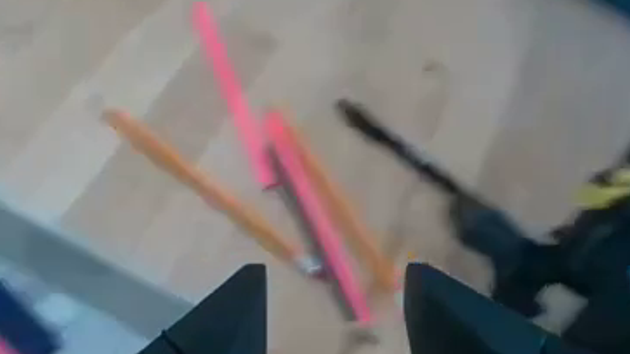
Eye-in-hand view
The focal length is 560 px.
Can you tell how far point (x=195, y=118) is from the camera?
About 387 mm.

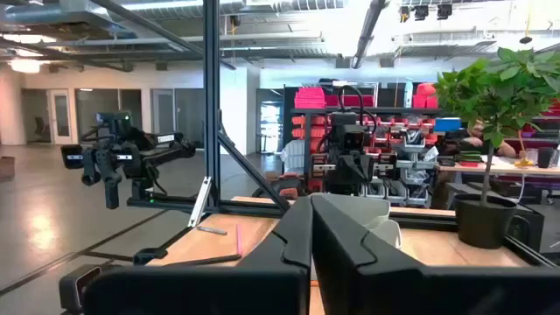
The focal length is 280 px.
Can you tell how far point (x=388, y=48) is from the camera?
About 4697 mm.

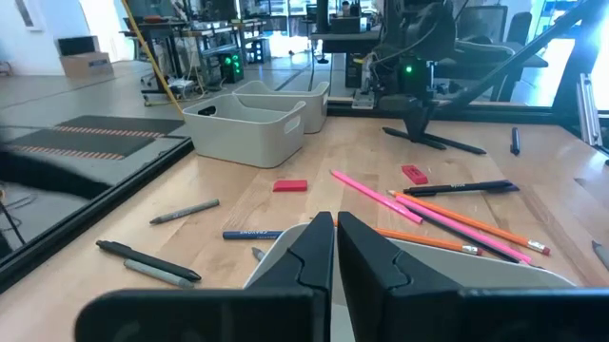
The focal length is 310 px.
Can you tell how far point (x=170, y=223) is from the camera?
About 381 mm.

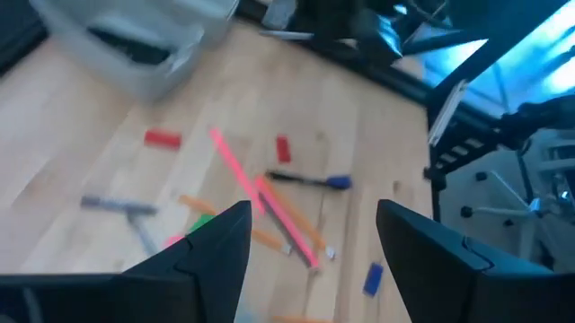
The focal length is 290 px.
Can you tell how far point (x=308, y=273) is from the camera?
About 420 mm.

